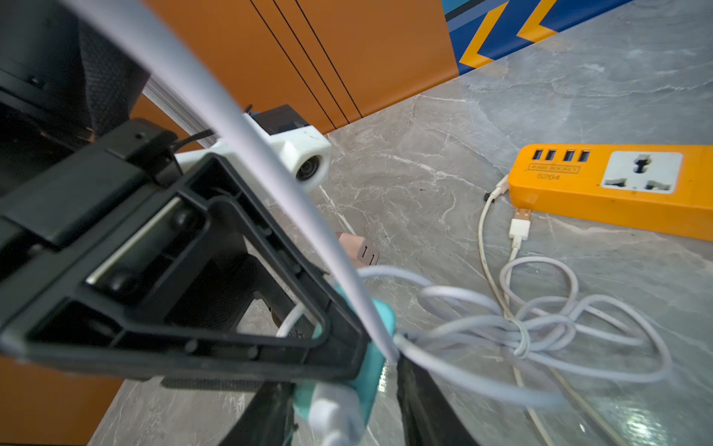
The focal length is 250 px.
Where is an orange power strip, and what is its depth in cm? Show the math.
Position in the image: (632, 186)
Edges: (610, 224), (611, 145)
Size in the image = √((611 - 610)² + (224 - 145)²) = 79 px
Physical size ≈ 5.7 cm
Distance = focal length × physical size / size in the image = 250 × 5.7 / 79 = 18.0 cm
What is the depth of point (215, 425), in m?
0.289
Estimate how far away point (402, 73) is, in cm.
46.4
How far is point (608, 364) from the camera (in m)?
0.155
